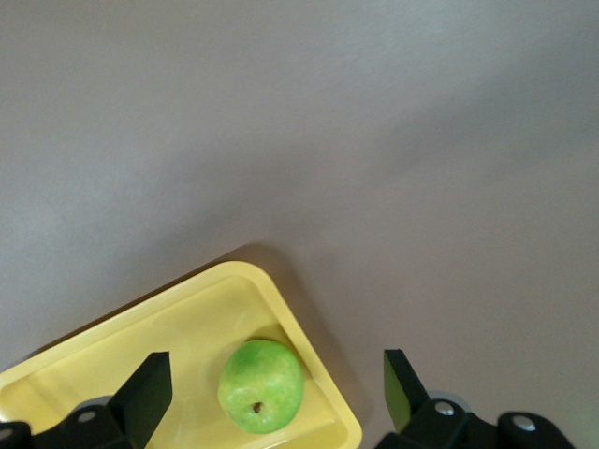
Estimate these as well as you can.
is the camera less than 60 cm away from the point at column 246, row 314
yes
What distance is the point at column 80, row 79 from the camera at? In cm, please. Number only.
30.2
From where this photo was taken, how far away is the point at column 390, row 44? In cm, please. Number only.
29.4
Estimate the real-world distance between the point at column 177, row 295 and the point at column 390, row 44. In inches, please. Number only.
11.2
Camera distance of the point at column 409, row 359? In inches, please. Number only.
15.4
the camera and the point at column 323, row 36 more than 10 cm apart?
yes
